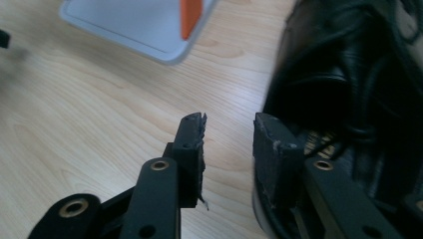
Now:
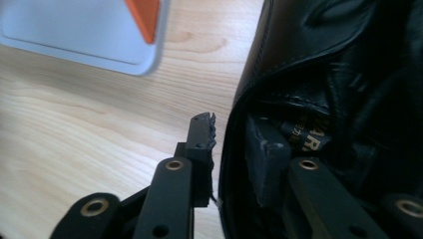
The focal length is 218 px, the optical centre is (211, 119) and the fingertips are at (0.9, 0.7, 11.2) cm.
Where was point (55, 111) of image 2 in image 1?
[79, 78]
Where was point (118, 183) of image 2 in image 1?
[108, 153]
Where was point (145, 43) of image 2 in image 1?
[180, 37]
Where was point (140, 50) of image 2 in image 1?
[173, 42]
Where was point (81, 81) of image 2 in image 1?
[112, 58]
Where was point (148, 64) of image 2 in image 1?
[176, 54]
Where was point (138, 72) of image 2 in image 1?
[166, 58]
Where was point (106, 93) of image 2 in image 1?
[130, 72]
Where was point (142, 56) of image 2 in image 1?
[173, 47]
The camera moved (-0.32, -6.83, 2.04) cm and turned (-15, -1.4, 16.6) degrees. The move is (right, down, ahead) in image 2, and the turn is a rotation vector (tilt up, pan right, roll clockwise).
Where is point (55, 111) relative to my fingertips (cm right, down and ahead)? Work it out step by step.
Same point in image 1: (79, 78)
Lens distortion: small
With the camera's turn undone = (79, 78) rotated by (15, 1.4, -16.6) degrees = (63, 59)
Disparity in y = 59 - 111 = -52 px
Pixels from centre = 59 - 119 = -60 px
Depth = (focal length · move down - pixels from centre · move ahead) / disparity = (218 · (-6.83) - (-60) · 2.04) / (-52) = (-1488.94 - (-122.4)) / (-52) = -1366.54 / (-52) = 26.3 cm
Right of the camera ≈ -19.0 cm
Down from the camera ≈ -1.0 cm
Offset = (right, down, depth) - fingertips = (-19.0, -1.0, 26.3) - (0.9, 0.7, 11.2) = (-19.9, -1.7, 15.1) cm
Between the fingers? no
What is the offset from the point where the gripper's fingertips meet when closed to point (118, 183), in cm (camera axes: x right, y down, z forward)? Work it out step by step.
Same point in image 1: (108, 153)
Lens distortion: small
With the camera's turn undone = (108, 153) rotated by (15, 1.4, -16.6) degrees = (122, 123)
Disparity in y = 123 - 183 = -60 px
Pixels from centre = 123 - 119 = 4 px
Depth = (focal length · move down - pixels from centre · move ahead) / disparity = (218 · (-6.83) - 4 · 2.04) / (-60) = (-1488.94 - 8.16) / (-60) = -1497.1 / (-60) = 25.0 cm
Right of the camera ≈ -10.7 cm
Down from the camera ≈ 7.5 cm
Offset = (right, down, depth) - fingertips = (-10.7, 7.5, 25.0) - (0.9, 0.7, 11.2) = (-11.6, 6.8, 13.8) cm
Between the fingers? no
